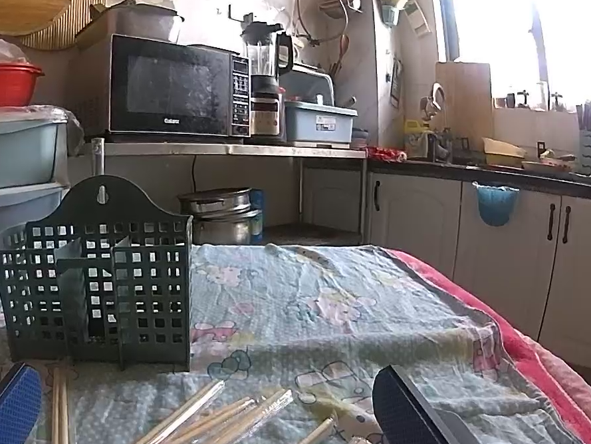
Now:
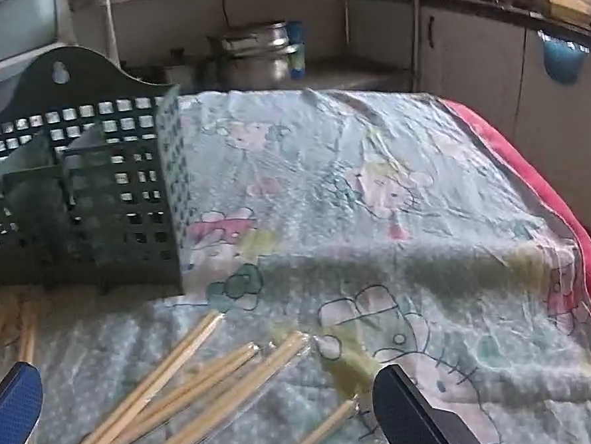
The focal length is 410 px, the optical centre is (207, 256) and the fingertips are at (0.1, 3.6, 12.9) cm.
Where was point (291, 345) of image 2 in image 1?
[279, 396]
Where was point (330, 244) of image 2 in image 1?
[299, 339]
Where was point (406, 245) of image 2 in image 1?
[357, 336]
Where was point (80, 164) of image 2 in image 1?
[123, 259]
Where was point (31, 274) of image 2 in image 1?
[55, 351]
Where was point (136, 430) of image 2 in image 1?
out of view
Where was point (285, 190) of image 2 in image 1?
[259, 310]
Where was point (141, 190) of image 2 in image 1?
[167, 283]
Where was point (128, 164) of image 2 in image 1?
[159, 263]
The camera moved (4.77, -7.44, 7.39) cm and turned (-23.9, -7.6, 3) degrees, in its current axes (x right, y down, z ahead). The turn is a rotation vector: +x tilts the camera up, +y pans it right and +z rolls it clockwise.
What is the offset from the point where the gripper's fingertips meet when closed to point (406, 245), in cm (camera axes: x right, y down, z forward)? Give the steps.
Same point in image 1: (357, 336)
Lens distortion: too large to triangulate
Depth by eye: about 26.2 cm
Right of the camera: about 13.9 cm
Down from the camera: about -0.7 cm
From the fingertips = (right, down, depth) - fingertips = (13.9, -0.7, 26.2) - (0.1, 3.6, 12.9) = (13.8, -4.3, 13.3) cm
Between the fingers? no
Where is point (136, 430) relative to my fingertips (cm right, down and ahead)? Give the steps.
Same point in image 1: out of view, so can't triangulate
Depth by eye: about 19.3 cm
Right of the camera: about -3.6 cm
Down from the camera: about 8.9 cm
From the fingertips = (right, down, depth) - fingertips = (-3.6, 8.9, 19.3) - (0.1, 3.6, 12.9) = (-3.7, 5.3, 6.4) cm
Between the fingers? no
